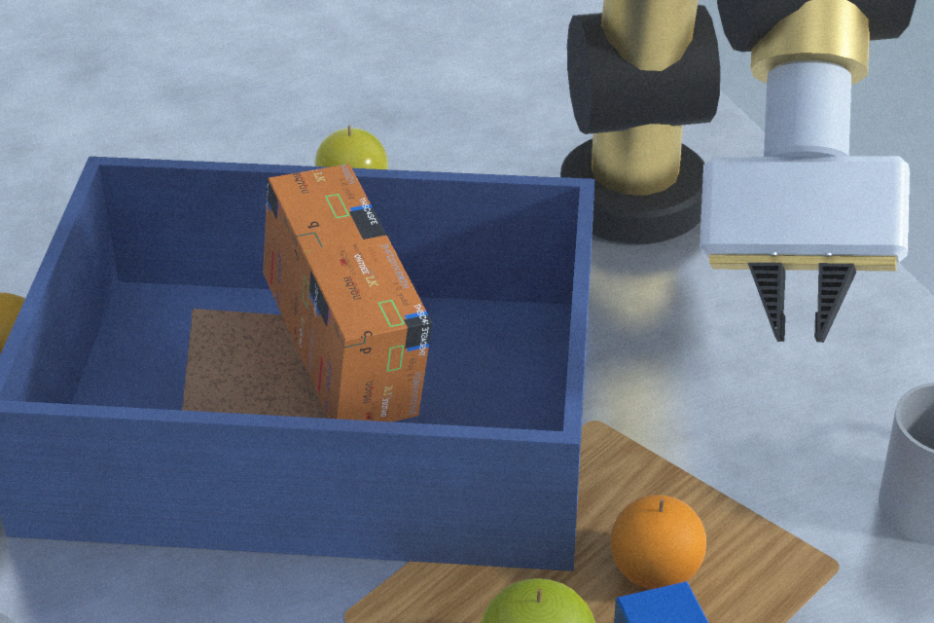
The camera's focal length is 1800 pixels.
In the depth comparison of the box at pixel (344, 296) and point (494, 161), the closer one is the box at pixel (344, 296).
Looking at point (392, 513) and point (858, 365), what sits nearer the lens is point (392, 513).
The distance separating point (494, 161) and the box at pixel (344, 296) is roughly 0.48 m.
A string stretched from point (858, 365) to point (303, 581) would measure 0.47 m.
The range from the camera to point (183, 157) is 1.63 m.
